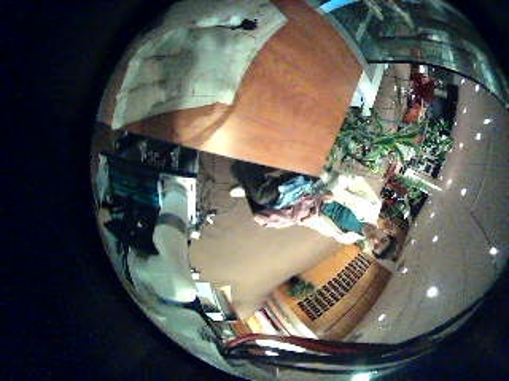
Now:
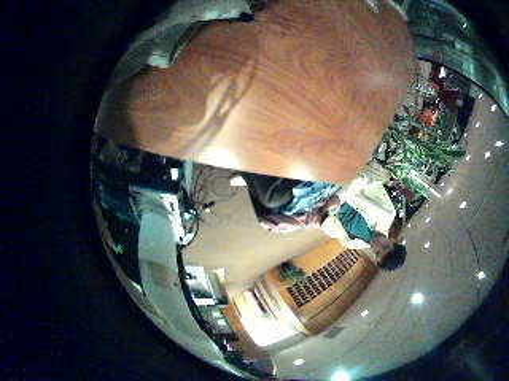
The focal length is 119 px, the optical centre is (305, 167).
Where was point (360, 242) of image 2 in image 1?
[352, 234]
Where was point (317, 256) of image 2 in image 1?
[327, 270]
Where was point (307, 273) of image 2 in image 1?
[317, 286]
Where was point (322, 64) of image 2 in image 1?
[269, 99]
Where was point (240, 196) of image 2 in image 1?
[240, 207]
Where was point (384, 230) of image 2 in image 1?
[373, 221]
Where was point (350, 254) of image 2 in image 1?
[360, 262]
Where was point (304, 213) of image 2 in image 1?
[290, 207]
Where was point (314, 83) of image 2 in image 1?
[267, 110]
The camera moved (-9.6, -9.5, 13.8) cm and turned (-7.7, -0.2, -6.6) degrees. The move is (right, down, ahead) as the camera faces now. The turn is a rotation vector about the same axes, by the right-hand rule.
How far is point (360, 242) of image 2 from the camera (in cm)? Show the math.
Same point in image 1: (352, 234)
Lens distortion: too large to triangulate
Estimated depth ≈ 68.1 cm
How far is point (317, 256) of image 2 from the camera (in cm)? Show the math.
Same point in image 1: (327, 270)
Lens distortion: too large to triangulate
Estimated depth ≈ 397.6 cm
